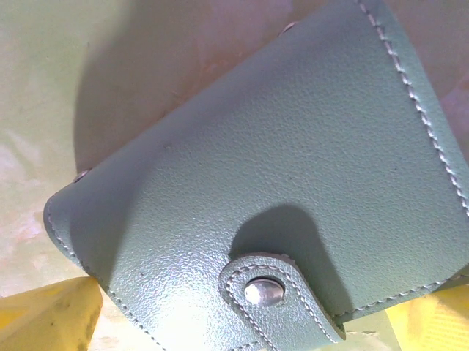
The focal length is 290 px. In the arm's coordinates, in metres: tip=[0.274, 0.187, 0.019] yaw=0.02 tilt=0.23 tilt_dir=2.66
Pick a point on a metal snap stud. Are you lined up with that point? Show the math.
Metal snap stud: pixel (262, 292)
Spot straight below the gripper: (241, 287)
Error right in the image: about 0.009 m
Error up in the image: about 0.013 m
Image right, in the arm's axes = (cos(yaw), sin(yaw)) = (cos(0.02), sin(0.02)) = (1.000, 0.020)
Image up, in the arm's axes = (-sin(yaw), cos(yaw)) = (-0.020, 1.000)
Move = error right * image right + error up * image up = 0.009 * (1.000, 0.020) + 0.013 * (-0.020, 1.000) = (0.009, 0.013) m
Target = tip + move = (0.274, 0.187) + (0.009, 0.013) = (0.283, 0.200) m
Length of the move = sqrt(0.009^2 + 0.013^2) = 0.016 m
Lined up (within 0.02 m)? 0.016 < 0.02, so yes
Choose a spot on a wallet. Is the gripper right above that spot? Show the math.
Wallet: pixel (292, 205)
Spot straight below the gripper: (241, 287)
Error right in the image: about 0.016 m
Error up in the image: about 0.036 m
Image right, in the arm's axes = (cos(yaw), sin(yaw)) = (cos(0.02), sin(0.02)) = (1.000, 0.020)
Image up, in the arm's axes = (-sin(yaw), cos(yaw)) = (-0.020, 1.000)
Move = error right * image right + error up * image up = 0.016 * (1.000, 0.020) + 0.036 * (-0.020, 1.000) = (0.015, 0.036) m
Target = tip + move = (0.274, 0.187) + (0.015, 0.036) = (0.289, 0.223) m
Length of the move = sqrt(0.015^2 + 0.036^2) = 0.039 m
Lined up (within 0.02 m)? 0.039 >= 0.02, so no
